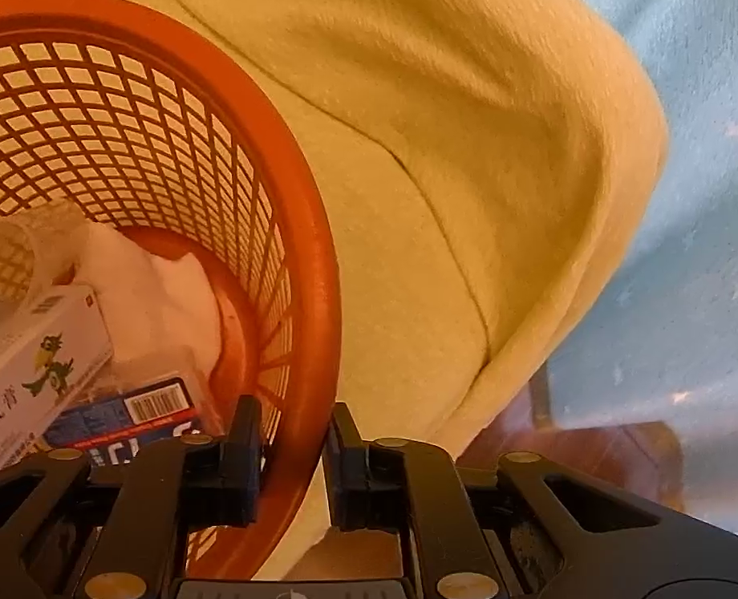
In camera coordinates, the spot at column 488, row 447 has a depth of 76 cm.
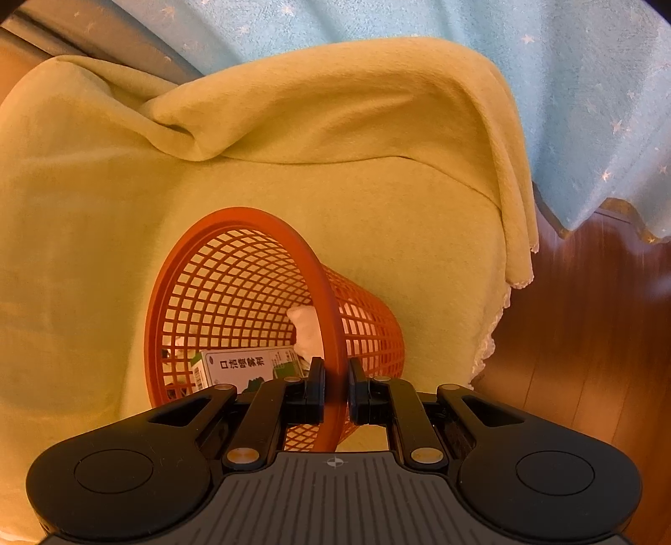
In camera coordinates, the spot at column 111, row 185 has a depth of 42 cm.
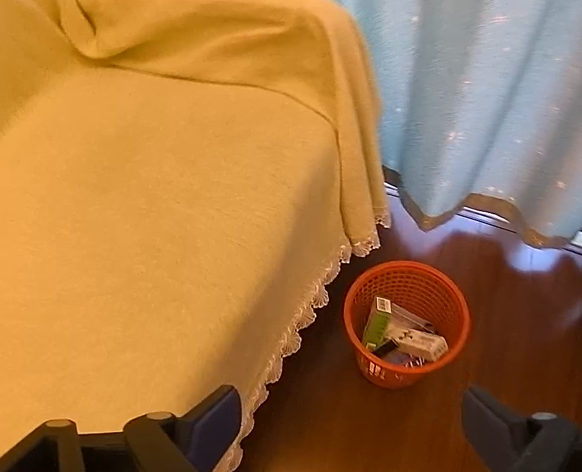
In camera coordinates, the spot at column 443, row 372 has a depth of 83 cm.
